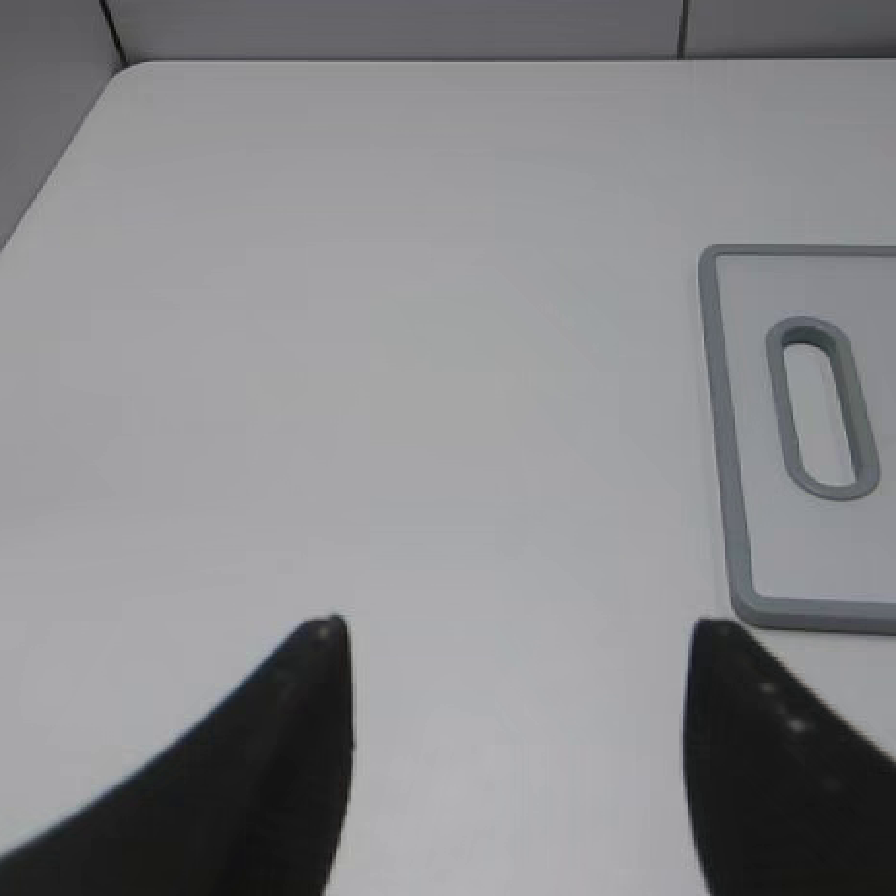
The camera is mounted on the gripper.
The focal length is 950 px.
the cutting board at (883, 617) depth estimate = 14.6 inches
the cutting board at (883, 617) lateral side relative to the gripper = right
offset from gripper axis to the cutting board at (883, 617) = right 5.7 inches, down 4.8 inches
